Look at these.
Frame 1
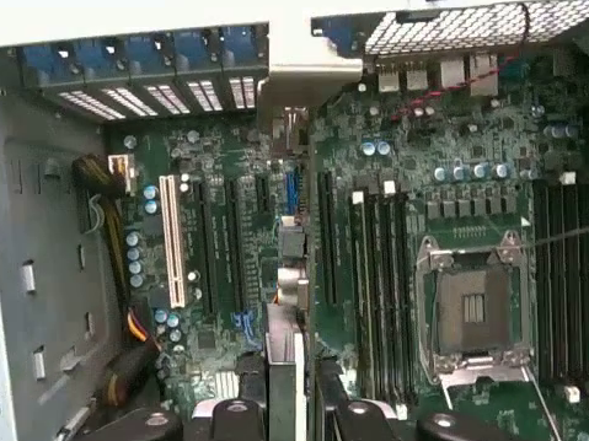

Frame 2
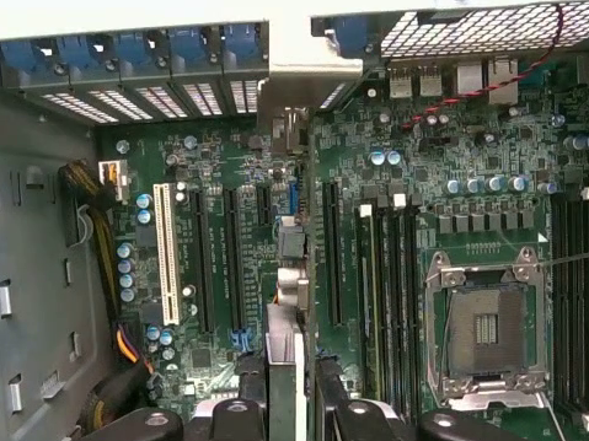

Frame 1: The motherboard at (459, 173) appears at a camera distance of 323 millimetres.
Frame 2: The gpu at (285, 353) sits 140 millimetres from the camera.
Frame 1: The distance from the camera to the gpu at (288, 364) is 136 millimetres.
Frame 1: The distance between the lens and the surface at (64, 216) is 242 millimetres.
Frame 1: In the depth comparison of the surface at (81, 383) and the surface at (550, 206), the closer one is the surface at (81, 383).
